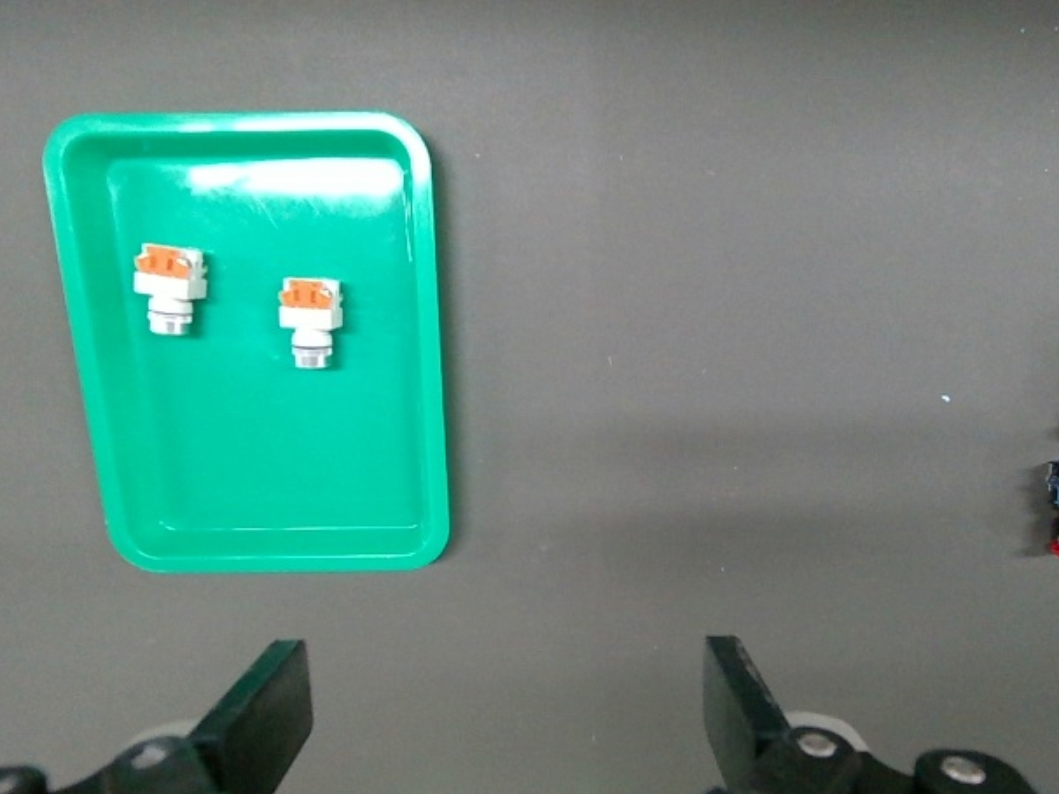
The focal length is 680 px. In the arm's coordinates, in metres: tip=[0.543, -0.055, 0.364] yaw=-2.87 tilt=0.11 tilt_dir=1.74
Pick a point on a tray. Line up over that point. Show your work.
Tray: at (245, 462)
Where the gripper would land: (544, 413)
Offset right in the picture ≈ -0.237 m
Offset up in the picture ≈ -0.035 m
Picture right, in the arm's axes = (cos(yaw), sin(yaw)) = (cos(-2.87), sin(-2.87)) = (-0.963, -0.268)
Picture up, in the arm's axes = (-sin(yaw), cos(yaw)) = (0.268, -0.963)
Move = offset right × picture right + offset up × picture up = -0.237 × (-0.963, -0.268) + (-0.035) × (0.268, -0.963) = (0.219, 0.097) m
New position = tip + move = (0.543, -0.055) + (0.219, 0.097) = (0.762, 0.042) m
Distance to move = √(0.219² + 0.097²) = 0.240 m
Lined up before moving (within 0.02 m)? 0.240 ≥ 0.02, so no
